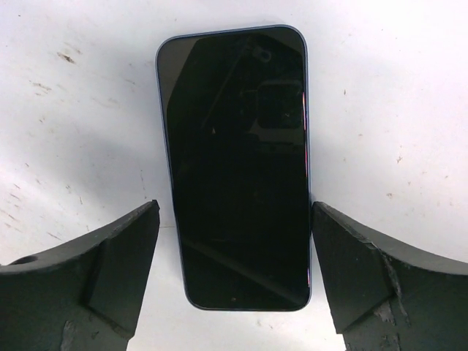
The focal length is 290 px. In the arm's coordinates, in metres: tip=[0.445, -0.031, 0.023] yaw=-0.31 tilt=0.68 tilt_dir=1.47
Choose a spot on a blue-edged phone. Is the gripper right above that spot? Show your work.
Blue-edged phone: at (234, 161)
Going straight down, the gripper lands at: (235, 208)
Offset right in the picture ≈ -0.001 m
Offset up in the picture ≈ 0.025 m
Picture right, in the arm's axes = (cos(yaw), sin(yaw)) = (cos(-0.31), sin(-0.31)) = (0.952, -0.305)
Picture up, in the arm's axes = (-sin(yaw), cos(yaw)) = (0.305, 0.952)
Move = offset right * picture right + offset up * picture up = -0.001 * (0.952, -0.305) + 0.025 * (0.305, 0.952) = (0.007, 0.024) m
New position = tip + move = (0.445, -0.031) + (0.007, 0.024) = (0.452, -0.007) m
Length of the move = sqrt(0.007^2 + 0.024^2) = 0.025 m
Lined up (within 0.02 m)? 0.025 >= 0.02, so no
